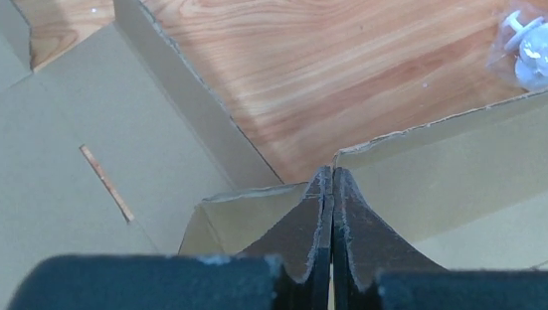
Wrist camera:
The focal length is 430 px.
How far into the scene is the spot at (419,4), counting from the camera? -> Maybe 13 in.
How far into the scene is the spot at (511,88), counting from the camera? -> Maybe 12 in.
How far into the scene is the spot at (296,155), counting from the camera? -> Maybe 12 in.
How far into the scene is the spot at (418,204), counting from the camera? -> Maybe 10 in.
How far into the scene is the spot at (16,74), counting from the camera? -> Maybe 12 in.
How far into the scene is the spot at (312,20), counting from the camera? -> Maybe 12 in.
